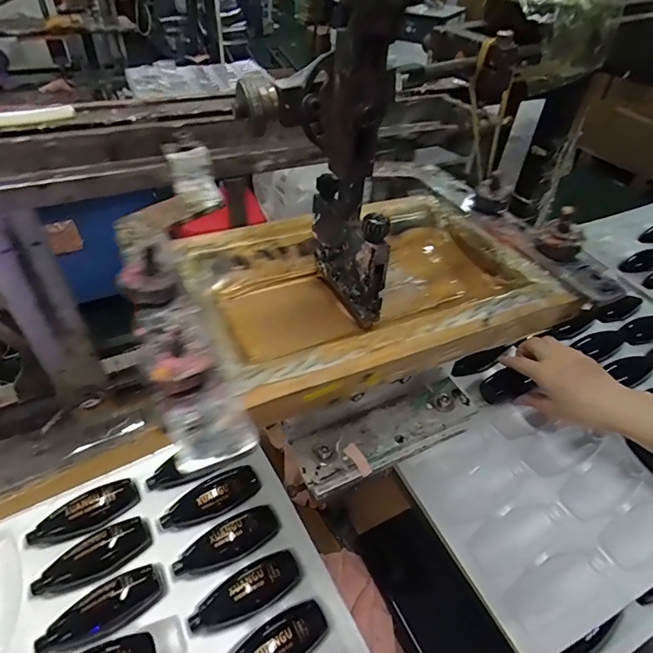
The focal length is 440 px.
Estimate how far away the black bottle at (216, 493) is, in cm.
45.3
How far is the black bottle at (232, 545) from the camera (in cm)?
42.9
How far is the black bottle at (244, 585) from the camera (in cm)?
39.9
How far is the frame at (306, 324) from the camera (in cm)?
30.9
